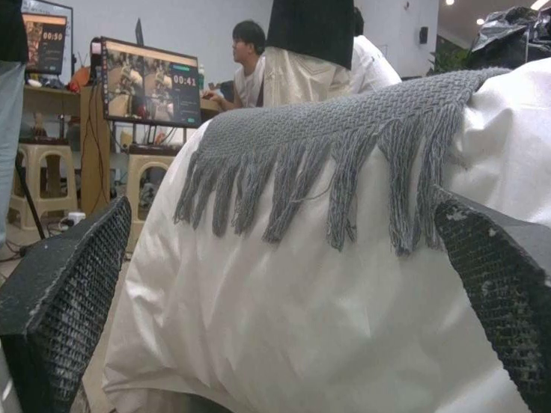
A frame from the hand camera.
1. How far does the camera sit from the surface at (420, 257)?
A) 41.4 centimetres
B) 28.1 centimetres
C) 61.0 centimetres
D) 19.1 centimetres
B
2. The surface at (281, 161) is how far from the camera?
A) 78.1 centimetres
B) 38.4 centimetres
B
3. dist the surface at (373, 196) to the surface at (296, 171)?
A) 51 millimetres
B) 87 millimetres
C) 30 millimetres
B
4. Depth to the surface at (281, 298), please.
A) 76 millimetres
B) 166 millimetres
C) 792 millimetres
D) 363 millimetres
D
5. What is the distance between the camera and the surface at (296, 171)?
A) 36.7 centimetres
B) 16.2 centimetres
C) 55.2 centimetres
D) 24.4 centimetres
A
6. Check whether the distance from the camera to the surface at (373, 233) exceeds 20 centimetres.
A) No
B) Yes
B
